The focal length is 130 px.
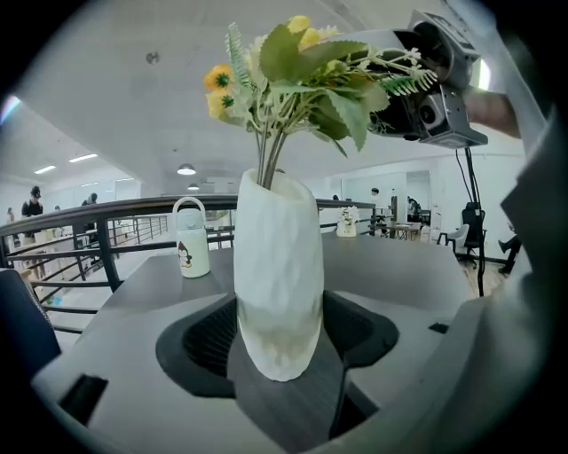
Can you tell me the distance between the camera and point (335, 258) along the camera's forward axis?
1.451 feet

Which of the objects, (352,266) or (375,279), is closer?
(375,279)

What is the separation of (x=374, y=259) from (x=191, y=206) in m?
0.816

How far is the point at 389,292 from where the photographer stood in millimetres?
214

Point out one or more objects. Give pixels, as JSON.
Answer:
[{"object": "vase", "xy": [278, 267]}]

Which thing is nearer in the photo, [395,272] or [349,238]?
[395,272]

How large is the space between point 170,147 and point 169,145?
10.4cm

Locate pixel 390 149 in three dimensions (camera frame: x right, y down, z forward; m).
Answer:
(2.777, -2.023, 2.661)

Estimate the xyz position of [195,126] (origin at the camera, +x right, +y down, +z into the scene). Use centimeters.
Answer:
(-232.5, -268.0, 269.4)

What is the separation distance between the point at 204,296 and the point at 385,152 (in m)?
4.361

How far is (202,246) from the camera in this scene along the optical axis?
12.84 inches

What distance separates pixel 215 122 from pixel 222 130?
1.203 ft

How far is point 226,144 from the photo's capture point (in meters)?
3.826

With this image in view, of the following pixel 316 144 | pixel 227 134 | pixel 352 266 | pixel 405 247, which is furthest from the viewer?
pixel 316 144

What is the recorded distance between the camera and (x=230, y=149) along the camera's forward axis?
4084 millimetres

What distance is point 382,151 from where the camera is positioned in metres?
2.805

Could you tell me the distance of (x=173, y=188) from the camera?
5.204m

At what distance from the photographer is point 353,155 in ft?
11.232
